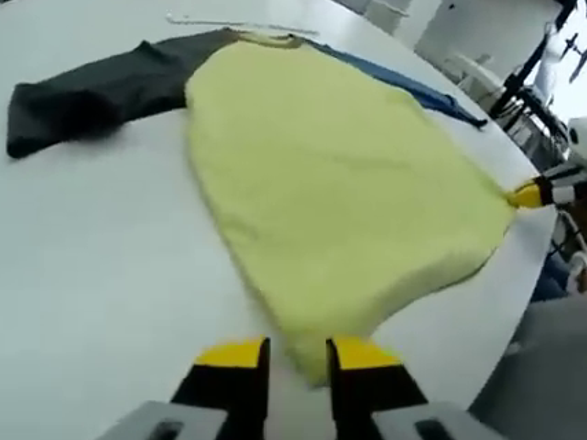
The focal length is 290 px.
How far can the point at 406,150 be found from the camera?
305mm

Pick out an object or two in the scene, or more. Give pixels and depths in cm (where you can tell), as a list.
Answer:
- dark grey sleeve (91,101): 16.1 cm
- thin pale strip (241,21): 42.6 cm
- white round table (7,307)
- blue sleeve (406,87)
- grey seat (584,377)

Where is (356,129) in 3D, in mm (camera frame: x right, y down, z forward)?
(67, -95, 292)

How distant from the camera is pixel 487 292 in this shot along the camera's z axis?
217 millimetres

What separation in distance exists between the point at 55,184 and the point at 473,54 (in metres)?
5.42

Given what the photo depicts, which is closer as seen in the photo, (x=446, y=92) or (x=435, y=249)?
(x=435, y=249)

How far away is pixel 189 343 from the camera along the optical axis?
128 mm

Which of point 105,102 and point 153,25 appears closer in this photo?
point 105,102

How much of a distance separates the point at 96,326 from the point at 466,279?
0.27 metres

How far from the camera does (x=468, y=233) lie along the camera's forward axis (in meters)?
0.26

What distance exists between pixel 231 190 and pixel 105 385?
0.469ft

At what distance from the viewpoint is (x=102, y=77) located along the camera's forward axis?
0.22 m

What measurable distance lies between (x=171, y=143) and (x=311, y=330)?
165mm

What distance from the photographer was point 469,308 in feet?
0.65

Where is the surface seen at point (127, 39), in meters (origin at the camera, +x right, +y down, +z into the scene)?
(-0.226, -0.244, 0.287)

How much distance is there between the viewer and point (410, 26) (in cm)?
347.3

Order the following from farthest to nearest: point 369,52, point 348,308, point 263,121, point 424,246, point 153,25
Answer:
point 369,52 → point 153,25 → point 263,121 → point 424,246 → point 348,308

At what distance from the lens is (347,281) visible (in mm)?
177
